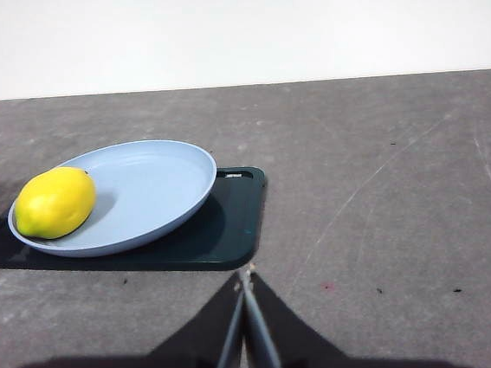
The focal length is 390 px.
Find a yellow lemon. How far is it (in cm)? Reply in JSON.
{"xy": [54, 203], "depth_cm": 33.7}
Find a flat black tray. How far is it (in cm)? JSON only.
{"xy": [229, 225], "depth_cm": 35.8}
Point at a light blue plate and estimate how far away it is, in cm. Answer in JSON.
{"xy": [155, 185], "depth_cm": 42.1}
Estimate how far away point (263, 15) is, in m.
0.678
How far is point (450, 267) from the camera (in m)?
0.295
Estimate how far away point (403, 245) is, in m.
0.321
